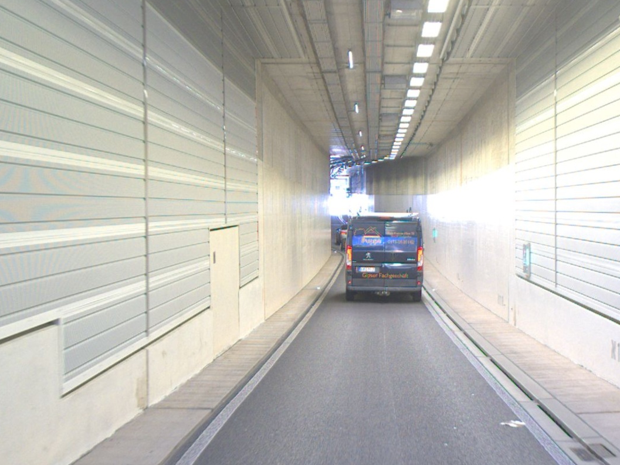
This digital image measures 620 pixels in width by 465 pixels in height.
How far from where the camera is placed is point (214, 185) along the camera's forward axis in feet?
42.3

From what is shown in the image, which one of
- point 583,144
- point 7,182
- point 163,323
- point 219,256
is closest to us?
point 7,182

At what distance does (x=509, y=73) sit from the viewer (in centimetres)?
1857

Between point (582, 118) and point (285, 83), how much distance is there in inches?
395

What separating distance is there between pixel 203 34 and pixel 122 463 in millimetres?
6584

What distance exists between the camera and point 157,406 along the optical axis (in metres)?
9.24

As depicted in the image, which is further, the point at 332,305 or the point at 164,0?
the point at 332,305

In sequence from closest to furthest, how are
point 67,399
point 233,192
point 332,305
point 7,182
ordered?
point 7,182 < point 67,399 < point 233,192 < point 332,305

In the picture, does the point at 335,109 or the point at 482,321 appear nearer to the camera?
the point at 482,321

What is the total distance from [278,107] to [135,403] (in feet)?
45.5

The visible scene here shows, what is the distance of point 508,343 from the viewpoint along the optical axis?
15.2 metres

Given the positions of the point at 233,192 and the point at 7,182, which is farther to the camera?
the point at 233,192

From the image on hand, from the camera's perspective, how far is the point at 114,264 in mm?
7839

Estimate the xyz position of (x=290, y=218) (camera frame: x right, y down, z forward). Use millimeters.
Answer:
(-502, -341, 24711)

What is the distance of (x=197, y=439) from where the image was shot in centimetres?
787

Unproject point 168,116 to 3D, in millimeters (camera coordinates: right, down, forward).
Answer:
(-1451, -1136, 9974)

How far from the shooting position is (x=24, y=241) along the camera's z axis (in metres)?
5.87

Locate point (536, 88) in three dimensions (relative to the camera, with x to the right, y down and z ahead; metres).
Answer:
(3.73, -2.27, 15.41)

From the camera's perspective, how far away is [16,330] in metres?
5.66

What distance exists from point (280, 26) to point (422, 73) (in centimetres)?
438

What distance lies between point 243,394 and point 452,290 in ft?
63.3

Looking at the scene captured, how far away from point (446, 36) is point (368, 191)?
57366 mm

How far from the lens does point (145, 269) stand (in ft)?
29.1
